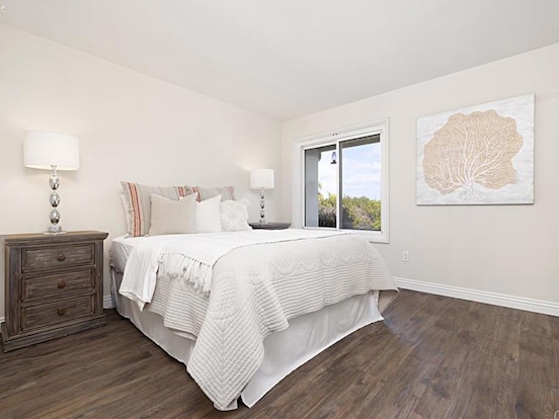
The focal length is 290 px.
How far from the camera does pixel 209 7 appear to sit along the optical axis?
7.16 ft

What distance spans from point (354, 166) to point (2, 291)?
13.3 ft

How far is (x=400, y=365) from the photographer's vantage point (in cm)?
180

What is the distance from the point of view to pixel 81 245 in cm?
238

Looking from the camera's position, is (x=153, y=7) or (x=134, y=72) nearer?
(x=153, y=7)

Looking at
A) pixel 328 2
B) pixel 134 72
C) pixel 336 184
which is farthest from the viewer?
pixel 336 184

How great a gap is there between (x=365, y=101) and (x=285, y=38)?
1.80m

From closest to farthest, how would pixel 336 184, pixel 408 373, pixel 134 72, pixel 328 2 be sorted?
pixel 408 373, pixel 328 2, pixel 134 72, pixel 336 184

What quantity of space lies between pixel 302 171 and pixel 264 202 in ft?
2.71

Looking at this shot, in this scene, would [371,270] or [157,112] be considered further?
[157,112]

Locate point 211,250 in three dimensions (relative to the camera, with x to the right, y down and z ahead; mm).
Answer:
(-394, 237, 1698)

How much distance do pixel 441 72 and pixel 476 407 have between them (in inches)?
124

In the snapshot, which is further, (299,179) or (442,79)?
(299,179)

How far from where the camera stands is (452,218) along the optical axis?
3.22 metres

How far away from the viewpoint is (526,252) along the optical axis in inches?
109

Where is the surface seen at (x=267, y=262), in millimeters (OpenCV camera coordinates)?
(-64, 299, 1649)

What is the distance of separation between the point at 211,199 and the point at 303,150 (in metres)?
2.26

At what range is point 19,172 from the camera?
8.09 feet

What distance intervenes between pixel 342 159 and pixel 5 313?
403 cm

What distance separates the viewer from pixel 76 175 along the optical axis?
2771 millimetres

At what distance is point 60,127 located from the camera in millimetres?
2684

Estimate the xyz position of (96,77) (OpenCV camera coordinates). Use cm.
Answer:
(-180, -130, 290)

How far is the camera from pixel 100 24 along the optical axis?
2.39 meters
